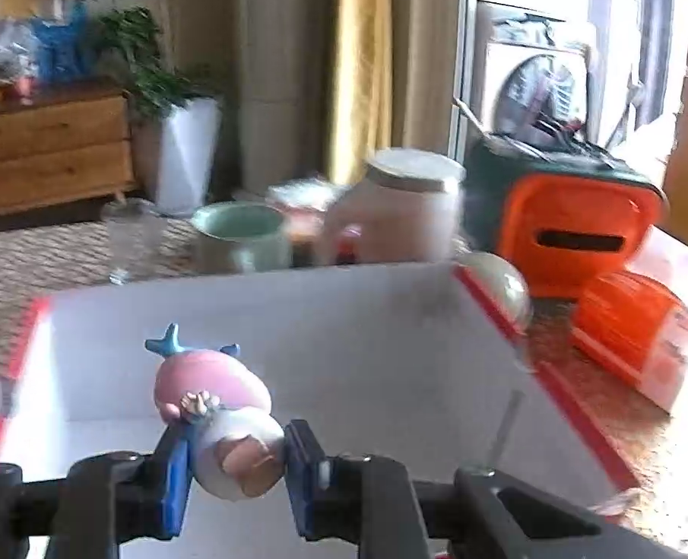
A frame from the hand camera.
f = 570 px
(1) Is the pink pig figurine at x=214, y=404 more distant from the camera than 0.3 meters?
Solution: Nope.
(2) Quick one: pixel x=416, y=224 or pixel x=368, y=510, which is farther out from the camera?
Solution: It would be pixel x=416, y=224.
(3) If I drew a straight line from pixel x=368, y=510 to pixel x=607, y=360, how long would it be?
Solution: roughly 0.427 meters
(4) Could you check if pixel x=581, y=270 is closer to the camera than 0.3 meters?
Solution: Nope.
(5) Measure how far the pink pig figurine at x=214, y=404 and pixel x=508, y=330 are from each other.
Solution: Close to 0.215 meters.
